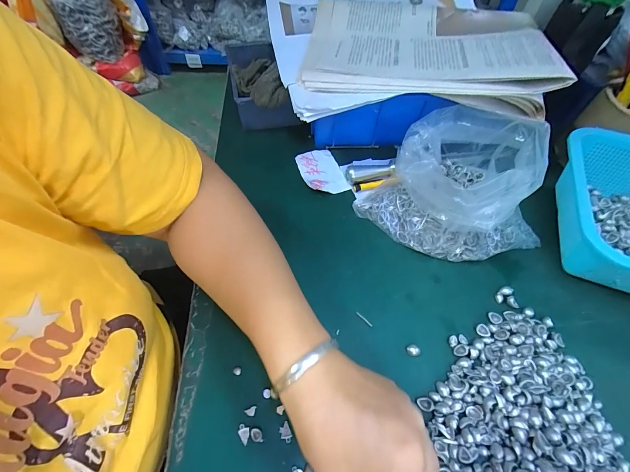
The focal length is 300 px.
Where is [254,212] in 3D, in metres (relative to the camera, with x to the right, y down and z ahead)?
(-0.053, -0.021, 0.268)

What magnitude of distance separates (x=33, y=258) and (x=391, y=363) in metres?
0.261

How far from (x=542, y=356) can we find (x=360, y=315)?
0.527 feet

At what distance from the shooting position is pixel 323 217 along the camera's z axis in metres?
0.366

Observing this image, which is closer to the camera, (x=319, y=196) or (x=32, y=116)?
(x=32, y=116)

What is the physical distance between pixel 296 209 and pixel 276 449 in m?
0.243

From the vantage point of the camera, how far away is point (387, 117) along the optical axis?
0.386 m

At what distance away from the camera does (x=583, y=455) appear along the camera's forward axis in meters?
0.220

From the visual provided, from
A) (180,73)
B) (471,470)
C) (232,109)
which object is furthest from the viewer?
(180,73)

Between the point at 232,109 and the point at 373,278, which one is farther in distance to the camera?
the point at 232,109

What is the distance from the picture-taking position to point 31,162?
151 millimetres

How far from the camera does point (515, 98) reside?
0.322 meters

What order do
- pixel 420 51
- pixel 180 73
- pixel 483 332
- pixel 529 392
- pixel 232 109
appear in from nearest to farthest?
pixel 529 392 < pixel 483 332 < pixel 420 51 < pixel 232 109 < pixel 180 73

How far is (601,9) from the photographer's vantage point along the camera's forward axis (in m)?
0.326

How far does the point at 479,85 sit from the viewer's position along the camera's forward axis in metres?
0.316

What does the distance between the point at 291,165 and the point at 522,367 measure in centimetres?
32.5

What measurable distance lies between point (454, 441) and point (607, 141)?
0.368 metres

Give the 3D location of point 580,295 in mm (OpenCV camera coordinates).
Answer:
(275, 62, 314)

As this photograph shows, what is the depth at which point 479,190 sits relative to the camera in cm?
26.5

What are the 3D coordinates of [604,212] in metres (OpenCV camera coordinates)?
(0.343, -0.028, 0.361)

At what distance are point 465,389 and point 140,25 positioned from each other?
8.221 feet

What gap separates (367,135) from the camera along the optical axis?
1.339ft

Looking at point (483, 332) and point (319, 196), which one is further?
point (319, 196)
